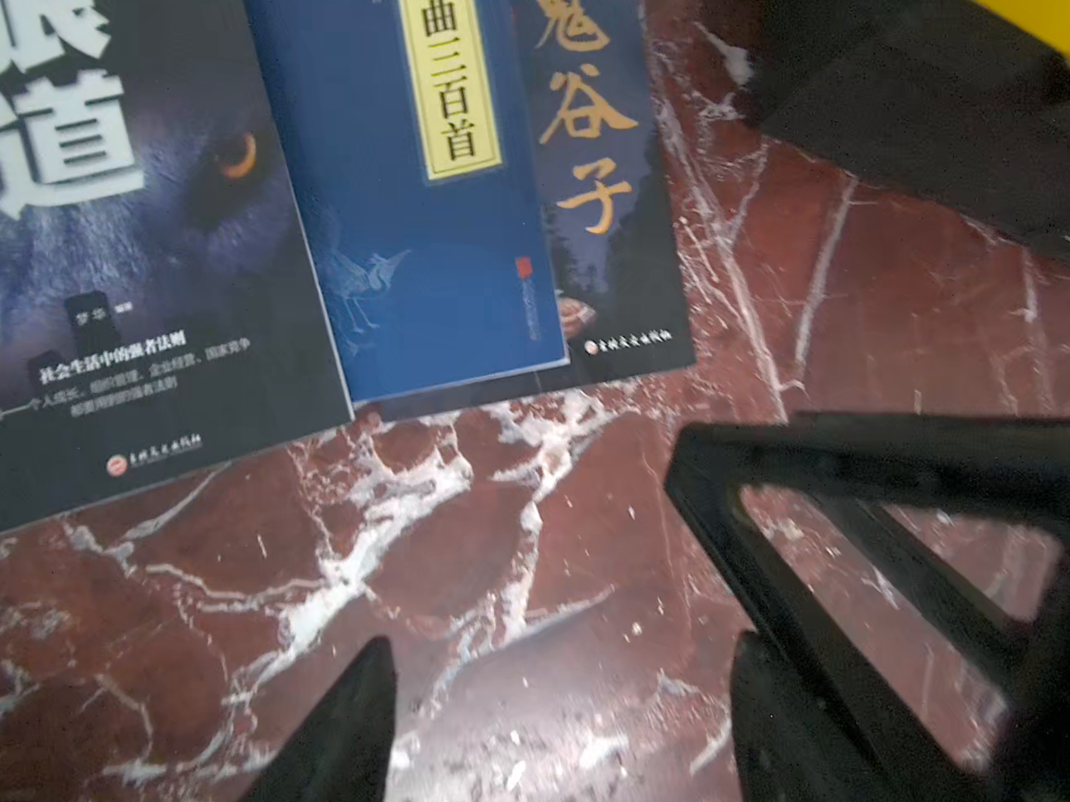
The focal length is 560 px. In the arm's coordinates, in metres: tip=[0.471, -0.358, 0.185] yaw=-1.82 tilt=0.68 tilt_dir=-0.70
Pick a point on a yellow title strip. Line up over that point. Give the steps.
Yellow title strip: at (448, 58)
Spot straight below the gripper: (440, 513)
Gap right in the image: about -0.007 m
Gap up in the image: about 0.173 m
Image right, in the arm's axes = (cos(yaw), sin(yaw)) = (cos(-1.82), sin(-1.82)) = (-0.247, -0.969)
Image up, in the arm's axes = (-sin(yaw), cos(yaw)) = (0.969, -0.247)
Move = gap right * image right + gap up * image up = -0.007 * (-0.247, -0.969) + 0.173 * (0.969, -0.247) = (0.169, -0.036) m
New position = tip + move = (0.471, -0.358) + (0.169, -0.036) = (0.640, -0.394) m
Length of the move = sqrt(0.169^2 + (-0.036)^2) = 0.173 m
Lined up to begin with (within 0.02 m)? 0.173 >= 0.02, so no
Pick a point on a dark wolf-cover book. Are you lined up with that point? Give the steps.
Dark wolf-cover book: at (51, 207)
Spot straight below the gripper: (440, 513)
Gap right in the image: about -0.141 m
Gap up in the image: about 0.108 m
Image right, in the arm's axes = (cos(yaw), sin(yaw)) = (cos(-1.82), sin(-1.82)) = (-0.247, -0.969)
Image up, in the arm's axes = (-sin(yaw), cos(yaw)) = (0.969, -0.247)
Move = gap right * image right + gap up * image up = -0.141 * (-0.247, -0.969) + 0.108 * (0.969, -0.247) = (0.139, 0.110) m
New position = tip + move = (0.471, -0.358) + (0.139, 0.110) = (0.610, -0.248) m
Length of the move = sqrt(0.139^2 + 0.110^2) = 0.177 m
Lined up (within 0.02 m)? 0.177 >= 0.02, so no
